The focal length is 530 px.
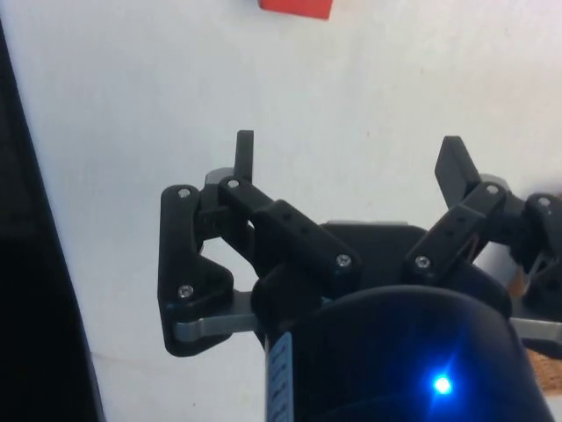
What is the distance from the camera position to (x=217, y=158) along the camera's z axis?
0.487 m

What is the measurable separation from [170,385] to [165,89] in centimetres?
42.0

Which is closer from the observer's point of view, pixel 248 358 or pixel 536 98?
pixel 536 98

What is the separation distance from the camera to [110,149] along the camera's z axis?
1.553 ft

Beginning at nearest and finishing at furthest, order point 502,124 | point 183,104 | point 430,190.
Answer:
point 183,104 < point 502,124 < point 430,190

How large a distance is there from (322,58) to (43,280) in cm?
35.8

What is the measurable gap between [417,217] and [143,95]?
29.4cm

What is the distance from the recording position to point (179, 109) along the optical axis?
0.454m

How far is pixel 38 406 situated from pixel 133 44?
0.495 meters

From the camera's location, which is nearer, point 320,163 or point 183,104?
point 183,104

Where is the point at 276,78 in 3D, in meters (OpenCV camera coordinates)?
(-0.005, -0.117, 0.443)

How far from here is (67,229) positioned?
52.6 centimetres

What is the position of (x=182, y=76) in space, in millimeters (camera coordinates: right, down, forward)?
(-82, -116, 435)

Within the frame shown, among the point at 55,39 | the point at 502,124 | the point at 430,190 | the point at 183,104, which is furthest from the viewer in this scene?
the point at 430,190

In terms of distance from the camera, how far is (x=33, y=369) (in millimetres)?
636

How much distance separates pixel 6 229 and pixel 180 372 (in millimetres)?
291

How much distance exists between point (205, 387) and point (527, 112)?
507 millimetres

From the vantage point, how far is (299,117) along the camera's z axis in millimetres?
467

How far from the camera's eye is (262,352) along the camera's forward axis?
67.4 cm

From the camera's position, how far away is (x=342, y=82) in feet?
1.475

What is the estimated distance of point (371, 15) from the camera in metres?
0.417

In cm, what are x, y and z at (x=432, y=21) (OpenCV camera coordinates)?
(11.8, -15.6, 42.3)

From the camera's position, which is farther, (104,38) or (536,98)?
(536,98)
